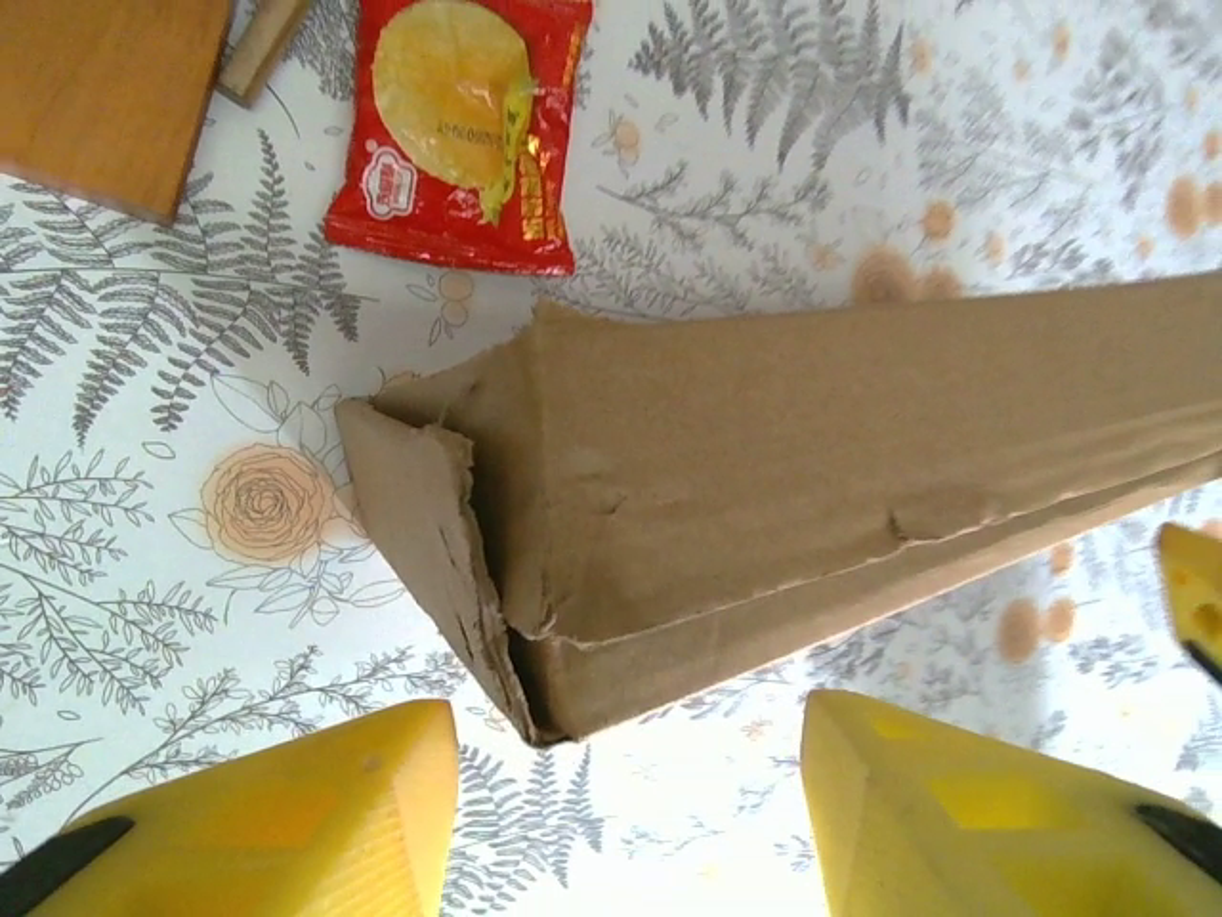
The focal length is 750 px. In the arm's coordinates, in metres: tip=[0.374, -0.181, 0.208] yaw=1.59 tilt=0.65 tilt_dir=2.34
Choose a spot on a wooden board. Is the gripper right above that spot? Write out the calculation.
Wooden board: pixel (104, 77)
Spot straight below the gripper: (543, 671)
Error right in the picture ≈ -0.070 m
Error up in the picture ≈ 0.139 m
Picture right, in the arm's axes = (cos(yaw), sin(yaw)) = (cos(1.59), sin(1.59)) = (-0.019, 1.000)
Picture up, in the arm's axes = (-sin(yaw), cos(yaw)) = (-1.000, -0.019)
Move = error right × picture right + error up × picture up = -0.070 × (-0.019, 1.000) + 0.139 × (-1.000, -0.019) = (-0.138, -0.073) m
Goal = tip + move = (0.374, -0.181) + (-0.138, -0.073) = (0.236, -0.254) m
Length of the move = √((-0.138)² + (-0.073)²) = 0.156 m
Lined up (within 0.02 m)? 0.156 ≥ 0.02, so no
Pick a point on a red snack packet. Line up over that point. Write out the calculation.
Red snack packet: pixel (464, 81)
Spot straight below the gripper: (543, 671)
Error right in the picture ≈ 0.032 m, ignoring height (the point only appears left of the landing spot because of the viewpoint)
Error up in the picture ≈ 0.158 m
Picture right, in the arm's axes = (cos(yaw), sin(yaw)) = (cos(1.59), sin(1.59)) = (-0.019, 1.000)
Picture up, in the arm's axes = (-sin(yaw), cos(yaw)) = (-1.000, -0.019)
Move = error right × picture right + error up × picture up = 0.032 × (-0.019, 1.000) + 0.158 × (-1.000, -0.019) = (-0.159, 0.029) m
Goal = tip + move = (0.374, -0.181) + (-0.159, 0.029) = (0.215, -0.152) m
Length of the move = √((-0.159)² + 0.029²) = 0.162 m
Lined up already (within 0.02 m)? 0.162 ≥ 0.02, so no
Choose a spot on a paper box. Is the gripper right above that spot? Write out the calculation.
Paper box: pixel (631, 514)
Spot straight below the gripper: (543, 671)
Error right in the picture ≈ 0.010 m
Error up in the picture ≈ 0.026 m
Picture right, in the arm's axes = (cos(yaw), sin(yaw)) = (cos(1.59), sin(1.59)) = (-0.019, 1.000)
Picture up, in the arm's axes = (-sin(yaw), cos(yaw)) = (-1.000, -0.019)
Move = error right × picture right + error up × picture up = 0.010 × (-0.019, 1.000) + 0.026 × (-1.000, -0.019) = (-0.026, 0.010) m
Goal = tip + move = (0.374, -0.181) + (-0.026, 0.010) = (0.348, -0.171) m
Length of the move = √((-0.026)² + 0.010²) = 0.028 m
Lined up (within 0.02 m)? 0.028 ≥ 0.02, so no
